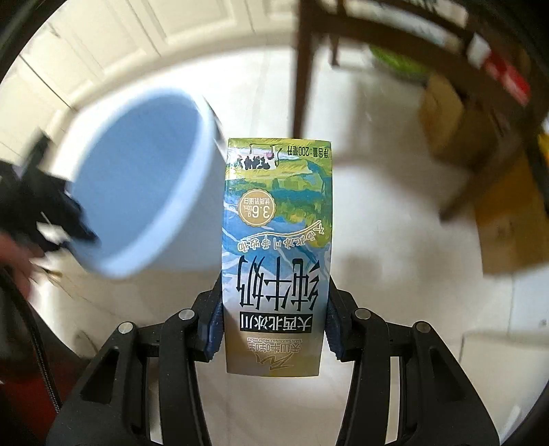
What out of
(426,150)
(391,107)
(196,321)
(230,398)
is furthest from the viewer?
(391,107)

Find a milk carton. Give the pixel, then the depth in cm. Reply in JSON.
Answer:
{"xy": [276, 247], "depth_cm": 9.0}

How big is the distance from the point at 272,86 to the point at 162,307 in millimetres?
731

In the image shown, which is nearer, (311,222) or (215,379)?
(311,222)

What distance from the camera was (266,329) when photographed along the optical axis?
0.09 metres

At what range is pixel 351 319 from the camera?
7.3 centimetres

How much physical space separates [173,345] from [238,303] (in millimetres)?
39

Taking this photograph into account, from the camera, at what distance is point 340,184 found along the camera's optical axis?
1.574ft

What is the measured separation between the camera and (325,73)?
586 mm

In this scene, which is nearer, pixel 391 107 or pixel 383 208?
pixel 383 208

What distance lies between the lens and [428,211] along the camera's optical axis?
1.401 ft

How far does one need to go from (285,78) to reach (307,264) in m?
0.71

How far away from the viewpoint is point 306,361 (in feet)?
0.29

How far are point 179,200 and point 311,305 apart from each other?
160 mm

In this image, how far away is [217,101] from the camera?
1.972 ft

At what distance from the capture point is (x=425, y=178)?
44.8cm

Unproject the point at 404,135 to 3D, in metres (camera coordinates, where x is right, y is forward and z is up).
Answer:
(0.376, 0.488, 0.247)

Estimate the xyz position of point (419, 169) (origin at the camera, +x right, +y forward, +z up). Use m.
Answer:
(0.392, 0.456, 0.139)
